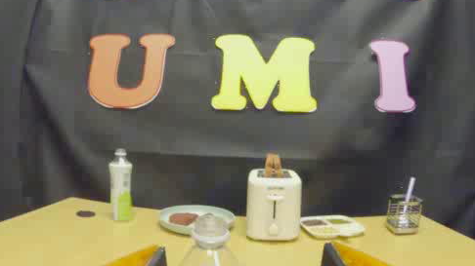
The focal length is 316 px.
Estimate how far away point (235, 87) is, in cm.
103.8
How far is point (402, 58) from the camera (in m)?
1.019
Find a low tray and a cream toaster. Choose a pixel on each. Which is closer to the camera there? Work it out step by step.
Low tray: pixel (333, 225), depth ~ 74.7 cm
Cream toaster: pixel (274, 204), depth ~ 67.2 cm
Compare the depths: 67.2 < 74.7
Answer: cream toaster
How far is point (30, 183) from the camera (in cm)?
94.8
